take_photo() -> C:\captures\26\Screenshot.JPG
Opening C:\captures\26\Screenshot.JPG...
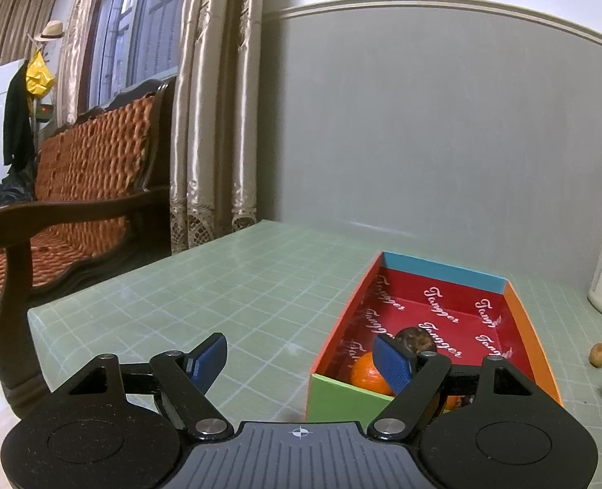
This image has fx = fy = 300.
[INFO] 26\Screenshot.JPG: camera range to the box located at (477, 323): 30.9 cm.
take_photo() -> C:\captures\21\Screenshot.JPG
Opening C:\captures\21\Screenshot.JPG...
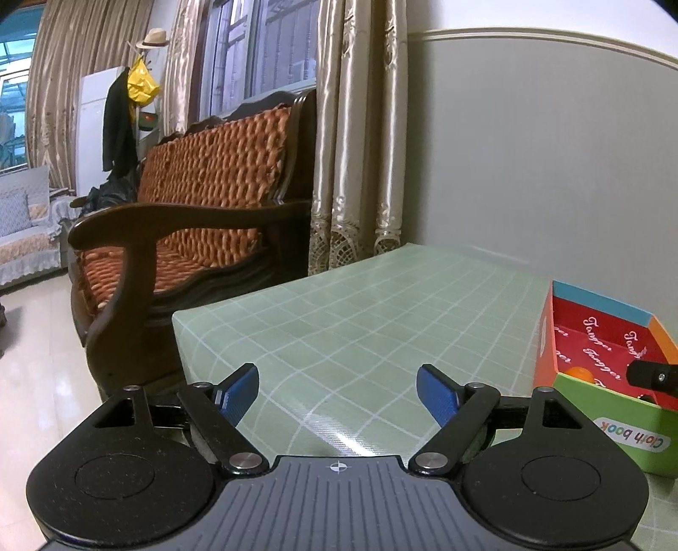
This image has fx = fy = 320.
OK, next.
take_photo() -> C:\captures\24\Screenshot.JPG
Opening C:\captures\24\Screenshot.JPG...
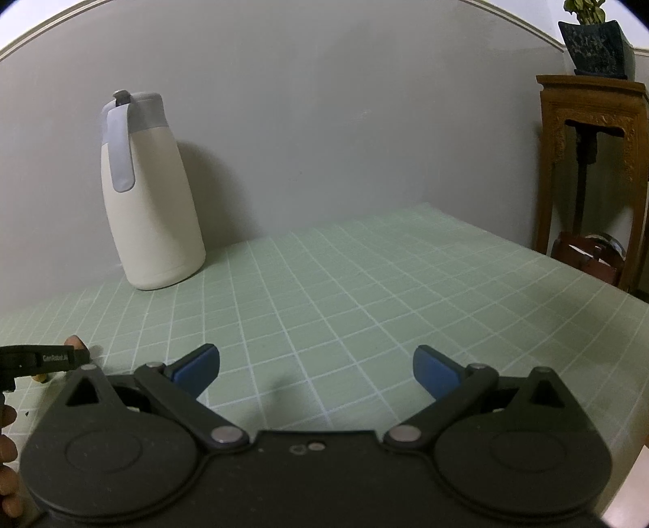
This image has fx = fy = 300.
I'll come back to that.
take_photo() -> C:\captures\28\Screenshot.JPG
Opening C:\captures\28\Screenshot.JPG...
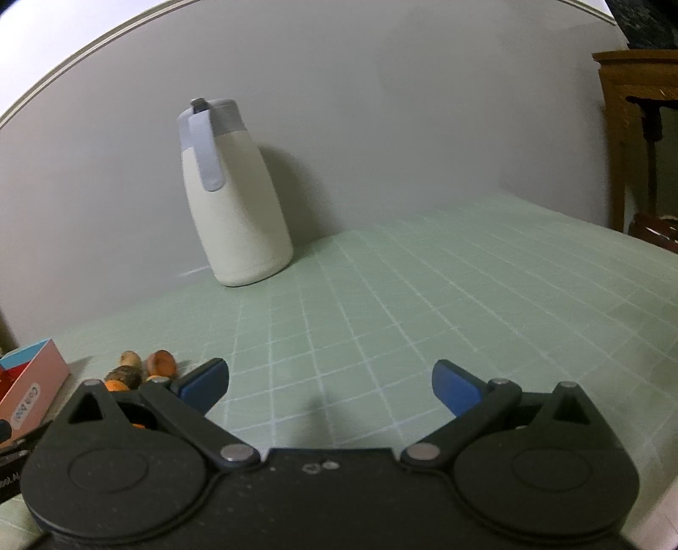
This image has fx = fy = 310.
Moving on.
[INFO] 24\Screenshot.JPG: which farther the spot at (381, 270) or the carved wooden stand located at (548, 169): The carved wooden stand located at (548, 169).
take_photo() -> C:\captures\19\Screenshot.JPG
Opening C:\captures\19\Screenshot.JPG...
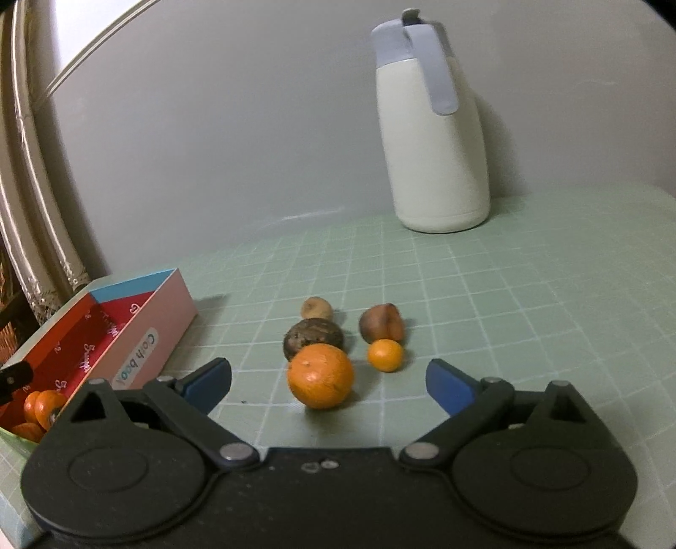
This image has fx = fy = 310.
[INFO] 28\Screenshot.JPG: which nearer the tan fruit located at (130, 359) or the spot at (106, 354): The tan fruit located at (130, 359).
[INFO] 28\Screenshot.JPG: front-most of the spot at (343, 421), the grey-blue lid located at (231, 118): The spot at (343, 421).
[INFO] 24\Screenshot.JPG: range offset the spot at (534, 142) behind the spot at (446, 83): 13.4 cm.
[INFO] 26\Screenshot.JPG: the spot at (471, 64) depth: 44.9 cm.
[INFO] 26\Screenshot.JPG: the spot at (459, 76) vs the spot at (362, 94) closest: The spot at (459, 76).
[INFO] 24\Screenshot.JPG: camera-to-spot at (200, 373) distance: 10.8 cm.
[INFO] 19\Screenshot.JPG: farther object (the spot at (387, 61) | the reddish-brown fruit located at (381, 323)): The spot at (387, 61).
